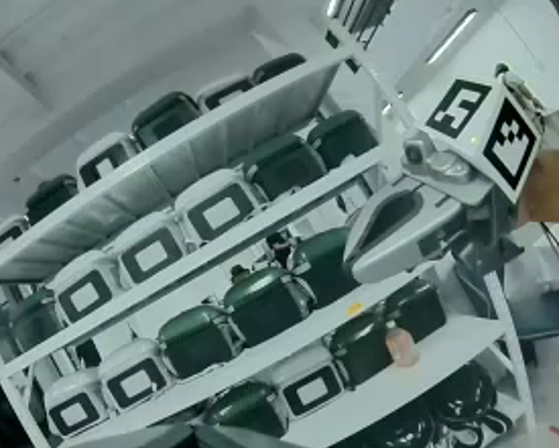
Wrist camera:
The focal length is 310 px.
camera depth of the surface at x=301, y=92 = 140.5 cm
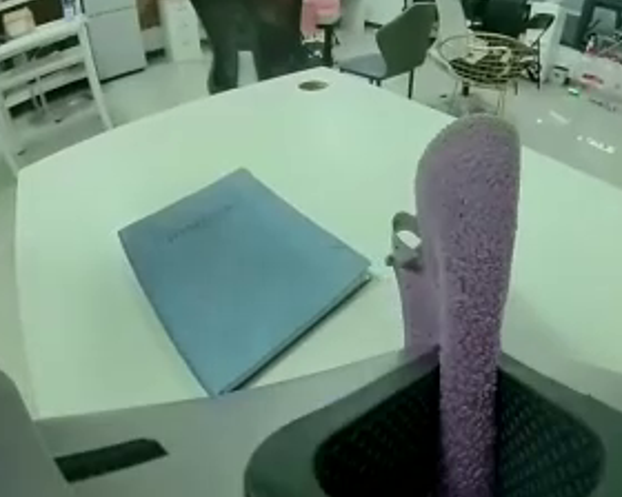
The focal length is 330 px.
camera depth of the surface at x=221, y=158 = 46.1 cm
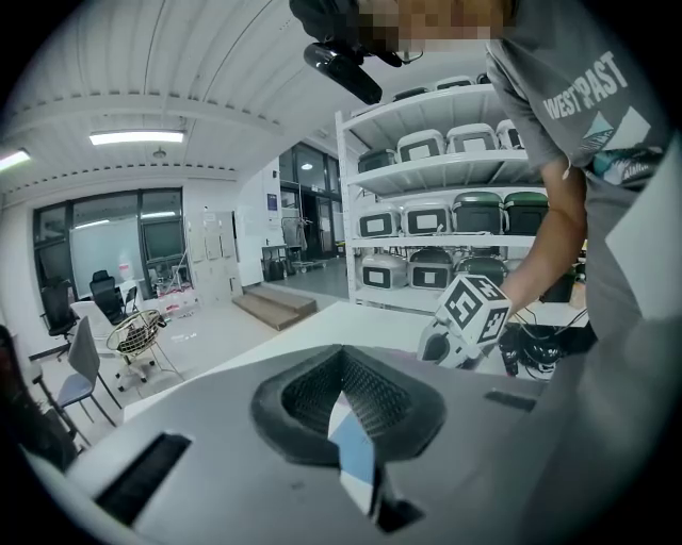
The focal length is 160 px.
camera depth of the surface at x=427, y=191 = 118.0 cm
